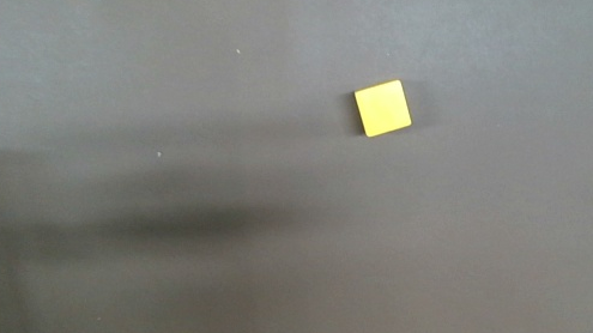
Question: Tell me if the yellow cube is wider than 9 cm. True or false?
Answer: false

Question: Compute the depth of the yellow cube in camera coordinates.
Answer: 49.8 cm

